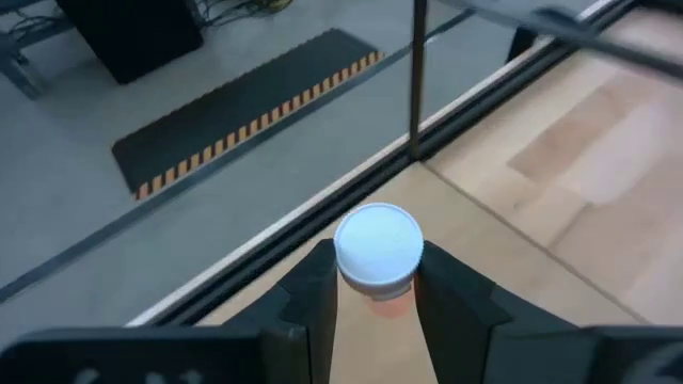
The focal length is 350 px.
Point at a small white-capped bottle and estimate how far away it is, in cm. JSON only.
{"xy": [378, 253], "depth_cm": 9.3}
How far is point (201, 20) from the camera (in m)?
2.273
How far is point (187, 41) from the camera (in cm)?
206.8
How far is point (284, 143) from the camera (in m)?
1.484
